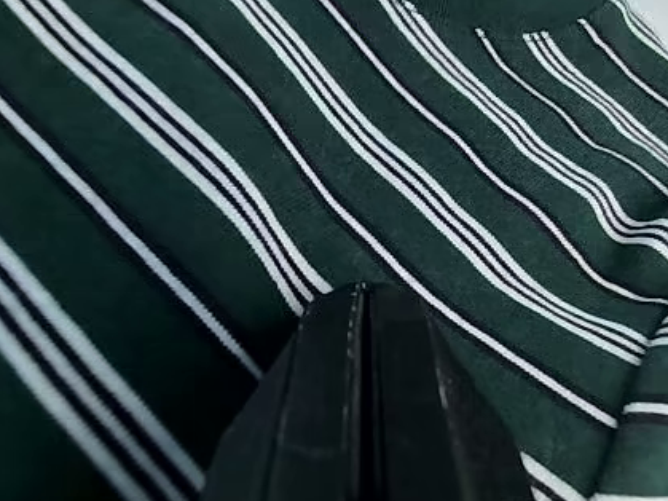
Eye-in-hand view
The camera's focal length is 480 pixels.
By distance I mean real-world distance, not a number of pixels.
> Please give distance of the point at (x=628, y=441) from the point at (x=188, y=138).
4.4 inches
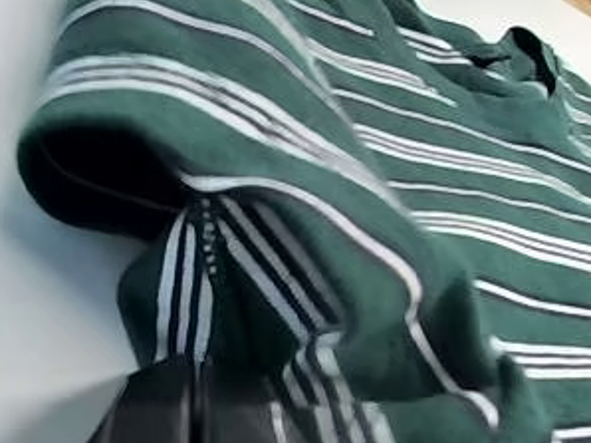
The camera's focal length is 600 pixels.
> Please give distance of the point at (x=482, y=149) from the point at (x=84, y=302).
6.4 inches
